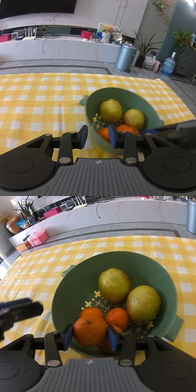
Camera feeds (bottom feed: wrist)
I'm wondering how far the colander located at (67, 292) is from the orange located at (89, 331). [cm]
~12 cm.
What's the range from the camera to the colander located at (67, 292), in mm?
~229 mm.
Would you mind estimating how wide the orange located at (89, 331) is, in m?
~0.04 m.
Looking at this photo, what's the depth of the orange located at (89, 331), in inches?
~5 in.
